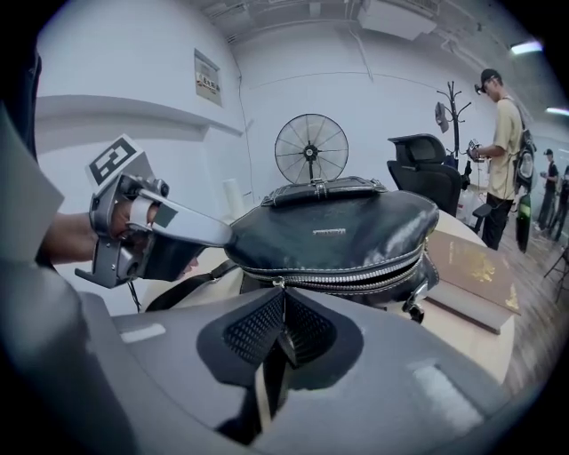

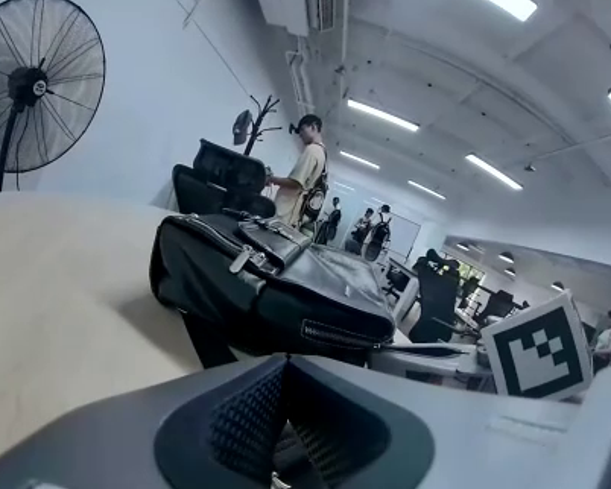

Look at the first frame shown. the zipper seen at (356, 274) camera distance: 10.8 centimetres
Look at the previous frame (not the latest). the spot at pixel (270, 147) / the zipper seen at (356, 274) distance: 172.4 centimetres
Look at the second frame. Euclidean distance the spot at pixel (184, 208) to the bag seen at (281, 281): 97.5 centimetres
